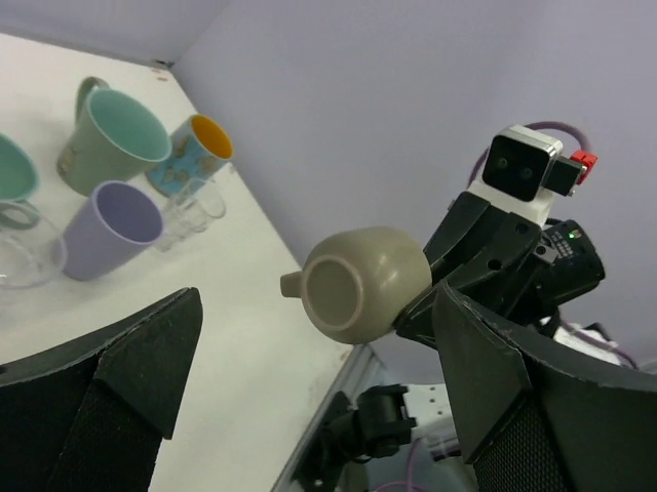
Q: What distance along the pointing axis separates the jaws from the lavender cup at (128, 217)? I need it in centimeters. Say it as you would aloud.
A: twenty-five centimetres
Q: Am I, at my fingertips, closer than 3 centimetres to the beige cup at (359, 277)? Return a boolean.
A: false
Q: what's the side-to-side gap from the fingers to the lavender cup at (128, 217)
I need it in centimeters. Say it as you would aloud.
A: left by twenty-two centimetres
